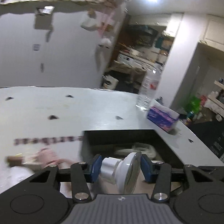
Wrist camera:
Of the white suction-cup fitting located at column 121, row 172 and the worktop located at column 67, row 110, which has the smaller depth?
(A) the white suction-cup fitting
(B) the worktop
(A) the white suction-cup fitting
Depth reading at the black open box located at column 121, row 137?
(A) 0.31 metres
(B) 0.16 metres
(A) 0.31 metres
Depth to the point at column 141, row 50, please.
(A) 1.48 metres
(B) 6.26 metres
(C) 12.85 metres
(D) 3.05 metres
(D) 3.05 metres
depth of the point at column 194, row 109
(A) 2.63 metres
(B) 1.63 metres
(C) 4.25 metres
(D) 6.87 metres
(B) 1.63 metres
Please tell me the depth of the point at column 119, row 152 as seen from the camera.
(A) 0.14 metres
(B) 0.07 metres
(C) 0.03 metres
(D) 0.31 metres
(D) 0.31 metres
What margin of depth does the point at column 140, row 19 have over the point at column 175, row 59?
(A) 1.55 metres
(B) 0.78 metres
(B) 0.78 metres
